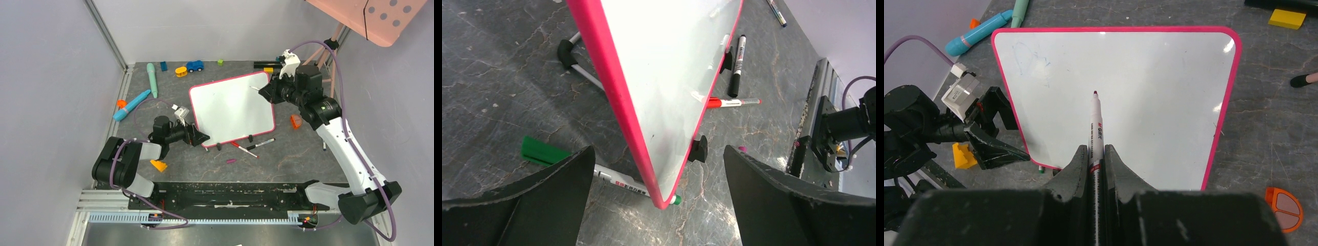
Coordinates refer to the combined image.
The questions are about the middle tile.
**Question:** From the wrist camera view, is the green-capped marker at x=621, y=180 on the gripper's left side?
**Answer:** yes

